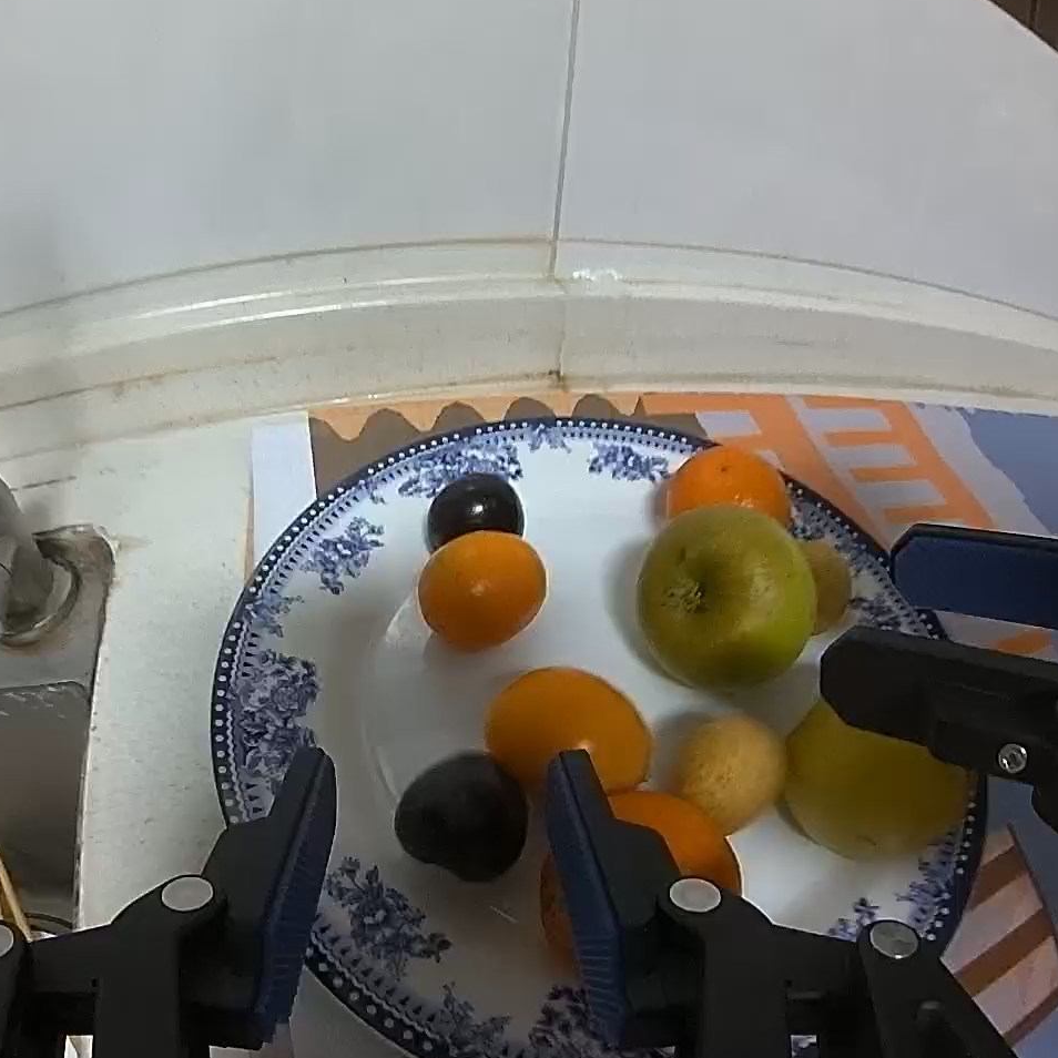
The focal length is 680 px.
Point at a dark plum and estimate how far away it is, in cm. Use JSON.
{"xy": [474, 510], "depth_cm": 19.6}
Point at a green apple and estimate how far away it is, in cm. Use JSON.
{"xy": [726, 597], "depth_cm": 15.4}
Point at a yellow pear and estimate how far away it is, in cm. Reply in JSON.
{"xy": [871, 785], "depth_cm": 12.1}
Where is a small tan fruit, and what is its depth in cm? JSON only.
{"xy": [832, 582], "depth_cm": 18.2}
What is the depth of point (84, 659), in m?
0.203
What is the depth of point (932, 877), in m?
0.128
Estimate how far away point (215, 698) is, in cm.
16.3
